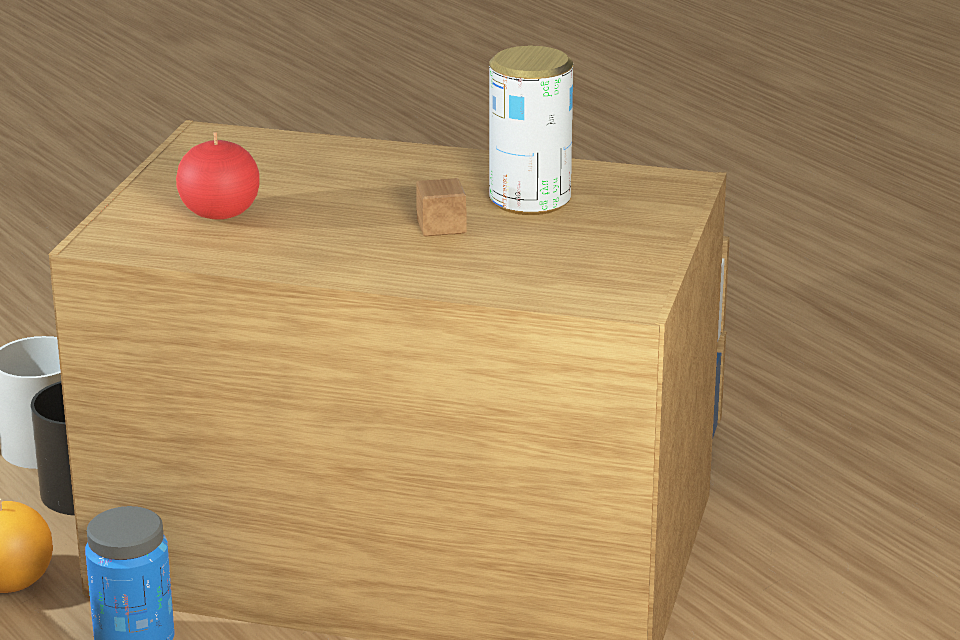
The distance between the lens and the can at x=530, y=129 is 171 cm.
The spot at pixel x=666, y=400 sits 163 cm from the camera.
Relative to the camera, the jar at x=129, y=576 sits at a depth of 170 cm.
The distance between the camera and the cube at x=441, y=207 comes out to 170 cm.
